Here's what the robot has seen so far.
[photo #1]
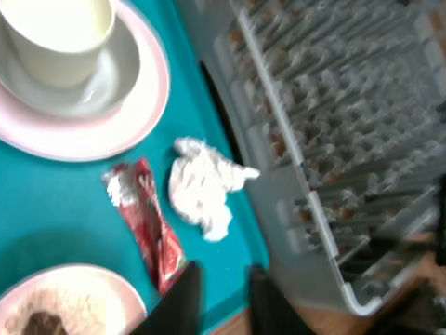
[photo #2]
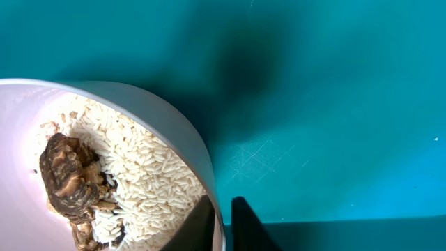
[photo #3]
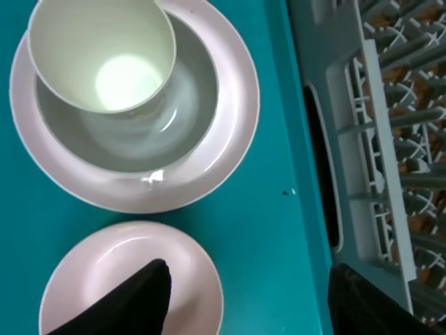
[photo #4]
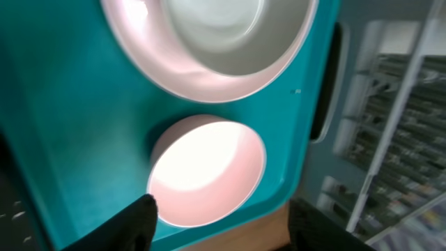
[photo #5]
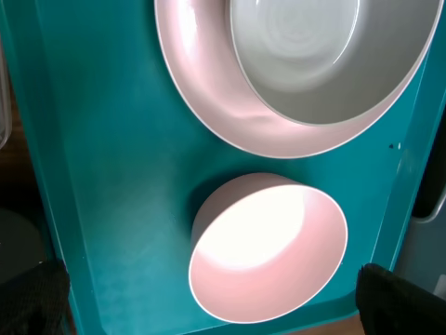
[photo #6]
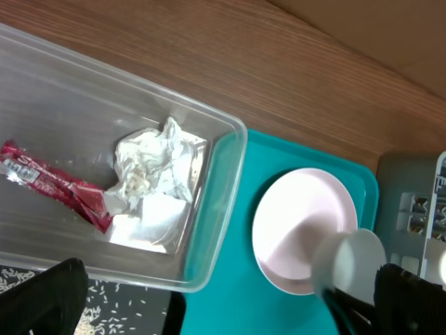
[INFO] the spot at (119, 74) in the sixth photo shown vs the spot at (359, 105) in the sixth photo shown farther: the spot at (359, 105) in the sixth photo shown
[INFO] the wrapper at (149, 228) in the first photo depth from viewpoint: 0.29 metres
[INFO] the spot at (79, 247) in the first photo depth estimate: 0.27 metres
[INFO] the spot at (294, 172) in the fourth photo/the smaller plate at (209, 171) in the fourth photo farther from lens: the spot at (294, 172) in the fourth photo
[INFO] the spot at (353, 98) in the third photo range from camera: 0.22 metres
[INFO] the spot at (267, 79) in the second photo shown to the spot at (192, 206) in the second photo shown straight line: 0.08 metres
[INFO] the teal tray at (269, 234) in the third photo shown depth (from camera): 0.27 metres
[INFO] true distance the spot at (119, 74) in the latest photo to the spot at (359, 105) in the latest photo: 0.40 metres
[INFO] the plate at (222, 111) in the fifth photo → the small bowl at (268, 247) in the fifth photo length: 0.13 metres
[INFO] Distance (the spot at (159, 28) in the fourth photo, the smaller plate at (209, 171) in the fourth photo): 0.16 metres
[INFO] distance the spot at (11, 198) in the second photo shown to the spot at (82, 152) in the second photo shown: 0.05 metres
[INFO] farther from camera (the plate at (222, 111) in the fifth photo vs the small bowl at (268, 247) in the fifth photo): the small bowl
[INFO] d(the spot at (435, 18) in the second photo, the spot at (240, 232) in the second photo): 0.11 metres
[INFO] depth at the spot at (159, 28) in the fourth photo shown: 0.18 metres
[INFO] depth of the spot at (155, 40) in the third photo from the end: 0.18 metres
